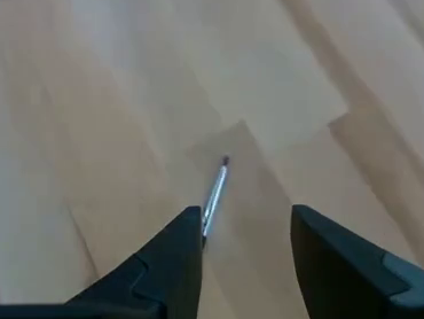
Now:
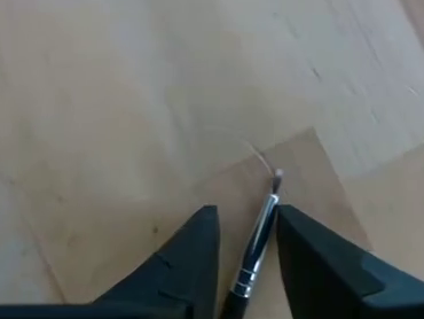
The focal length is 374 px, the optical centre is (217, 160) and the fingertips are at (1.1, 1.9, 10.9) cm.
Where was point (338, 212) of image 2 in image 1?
[267, 177]
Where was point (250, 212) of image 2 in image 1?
[208, 179]
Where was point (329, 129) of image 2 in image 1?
[255, 118]
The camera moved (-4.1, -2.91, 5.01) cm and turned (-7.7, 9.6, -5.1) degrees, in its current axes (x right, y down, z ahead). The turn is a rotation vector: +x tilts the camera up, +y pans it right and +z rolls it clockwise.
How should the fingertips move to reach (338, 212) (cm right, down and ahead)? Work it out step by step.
Same point in image 1: (267, 177)
Lens distortion: small
With the camera's turn undone = (267, 177) rotated by (7.7, -9.6, 5.1) degrees = (205, 128)
Shift in x = 205 - 338 = -133 px
Pixels from centre = 205 - 217 = -12 px
Depth = (focal length × move right - pixels from centre × move ahead) / shift = (374 × (-4.1) - (-12) × 5.01) / (-133) = (-1533.4 - (-60.12)) / (-133) = -1473.28 / (-133) = 11.1 cm
Right of the camera = (x - centre x) × depth / focal length = (338 - 217) × 11.1 / 374 = 3.6 cm
Down from the camera = (y - centre y) × depth / focal length = (212 - 160) × 11.1 / 374 = 1.5 cm
From the fingertips = (right, down, depth) - fingertips = (3.6, 1.5, 11.1) - (1.1, 1.9, 10.9) = (2.5, -0.4, 0.2) cm
Between the fingers? maybe
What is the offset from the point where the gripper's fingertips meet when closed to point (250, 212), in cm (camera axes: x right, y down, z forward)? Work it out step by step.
Same point in image 1: (208, 179)
Lens distortion: small
With the camera's turn undone = (208, 179) rotated by (7.7, -9.6, 5.1) degrees = (145, 125)
Shift in x = 145 - 250 = -105 px
Pixels from centre = 145 - 217 = -72 px
Depth = (focal length × move right - pixels from centre × move ahead) / shift = (374 × (-4.1) - (-72) × 5.01) / (-105) = (-1533.4 - (-360.72)) / (-105) = -1172.68 / (-105) = 11.2 cm
Right of the camera = (x - centre x) × depth / focal length = (250 - 217) × 11.2 / 374 = 1.0 cm
Down from the camera = (y - centre y) × depth / focal length = (212 - 160) × 11.2 / 374 = 1.6 cm
From the fingertips = (right, down, depth) - fingertips = (1.0, 1.6, 11.2) - (1.1, 1.9, 10.9) = (-0.1, -0.3, 0.3) cm
Between the fingers? yes
